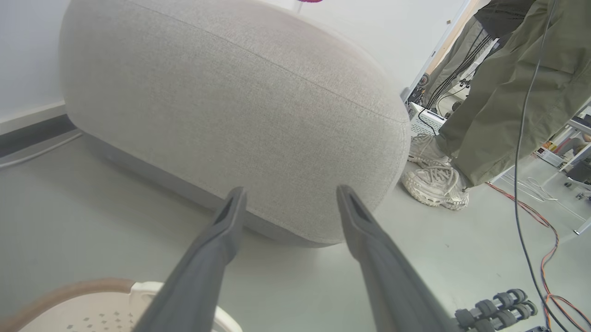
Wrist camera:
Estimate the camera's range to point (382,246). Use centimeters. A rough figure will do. 7 centimeters
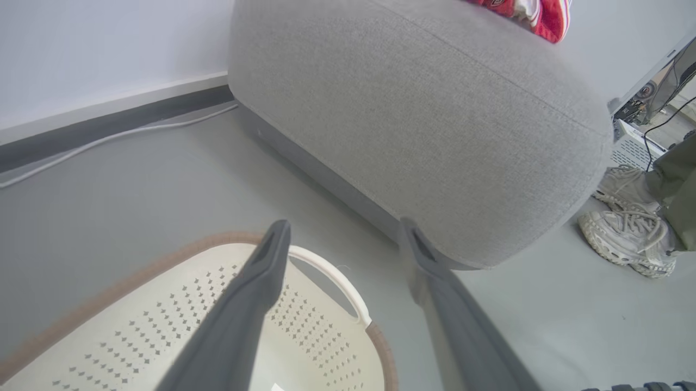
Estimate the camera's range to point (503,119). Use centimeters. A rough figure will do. 27 centimeters
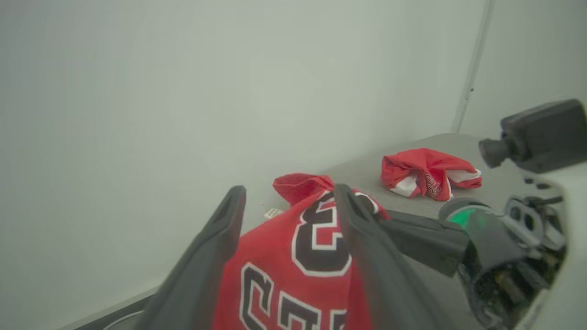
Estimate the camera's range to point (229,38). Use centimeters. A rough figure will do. 51 centimeters
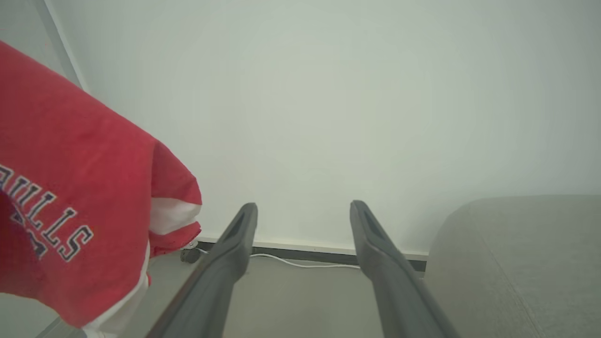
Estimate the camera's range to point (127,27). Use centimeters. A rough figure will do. 56 centimeters
